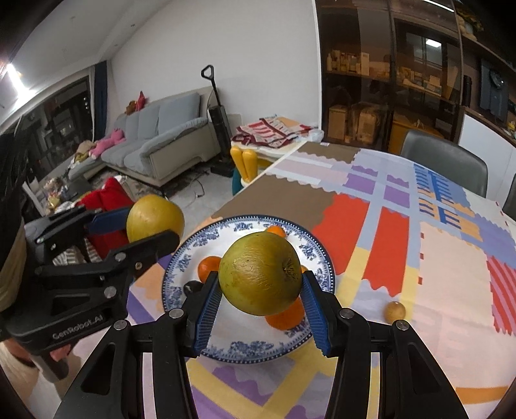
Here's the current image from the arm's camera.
camera-to-blue-patterned white plate distance (meters) = 0.182
camera-to-yellow-green fruit @ (260, 268) distance (meters) = 0.096
camera-to-orange @ (210, 264) distance (meters) = 0.222
width (the yellow-green fruit @ (260, 268)) (meters) = 0.045
Euclidean distance the blue-patterned white plate @ (242, 338) to the yellow-green fruit @ (260, 268) (meters) = 0.132
